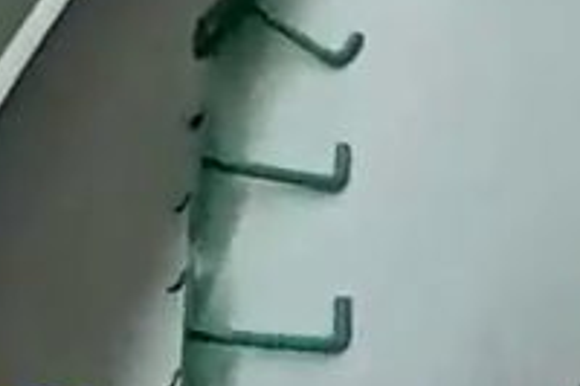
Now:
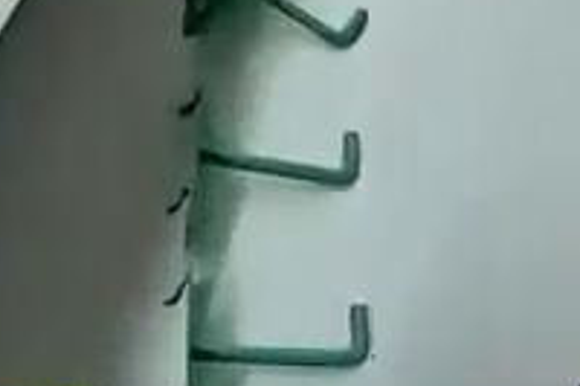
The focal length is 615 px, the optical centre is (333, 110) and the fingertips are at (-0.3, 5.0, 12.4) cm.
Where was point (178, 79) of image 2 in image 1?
[187, 96]
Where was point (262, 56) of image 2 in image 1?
[265, 77]
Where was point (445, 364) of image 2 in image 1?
[437, 360]
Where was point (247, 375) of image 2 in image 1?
[240, 357]
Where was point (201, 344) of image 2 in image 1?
[197, 326]
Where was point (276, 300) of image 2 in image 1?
[270, 291]
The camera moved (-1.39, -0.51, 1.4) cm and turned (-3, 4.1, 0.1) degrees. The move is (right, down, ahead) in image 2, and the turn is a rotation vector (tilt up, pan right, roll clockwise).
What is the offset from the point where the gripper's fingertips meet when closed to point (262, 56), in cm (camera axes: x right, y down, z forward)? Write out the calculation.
In image 1: (265, 77)
Lens distortion: small
Without the rotation = (265, 77) rotated by (3, -4.1, -0.1) degrees = (220, 44)
Shift in x = 220 - 262 = -42 px
Pixels from centre = 220 - 333 = -113 px
Depth = (focal length × move right - pixels from centre × move ahead) / shift = (615 × (-1.39) - (-113) × 1.4) / (-42) = (-854.85 - (-158.2)) / (-42) = -696.65 / (-42) = 16.6 cm
Right of the camera = (x - centre x) × depth / focal length = (262 - 333) × 16.6 / 615 = -1.9 cm
Down from the camera = (y - centre y) × depth / focal length = (56 - 110) × 16.6 / 615 = -1.5 cm
Offset = (right, down, depth) - fingertips = (-1.9, -1.5, 16.6) - (-0.3, 5.0, 12.4) = (-1.6, -6.5, 4.2) cm
Would the fingertips close on that exact spot? no
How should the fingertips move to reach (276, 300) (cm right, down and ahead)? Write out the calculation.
In image 1: (270, 291)
Lens distortion: small
Without the rotation = (270, 291) rotated by (3, -4.1, -0.1) degrees = (227, 258)
Shift in x = 227 - 276 = -49 px
Pixels from centre = 227 - 333 = -106 px
Depth = (focal length × move right - pixels from centre × move ahead) / shift = (615 × (-1.39) - (-106) × 1.4) / (-49) = (-854.85 - (-148.4)) / (-49) = -706.45 / (-49) = 14.4 cm
Right of the camera ≈ -1.4 cm
Down from the camera ≈ 4.6 cm
Offset = (right, down, depth) - fingertips = (-1.4, 4.6, 14.4) - (-0.3, 5.0, 12.4) = (-1.1, -0.4, 2.0) cm
Would the fingertips close on that exact spot? no
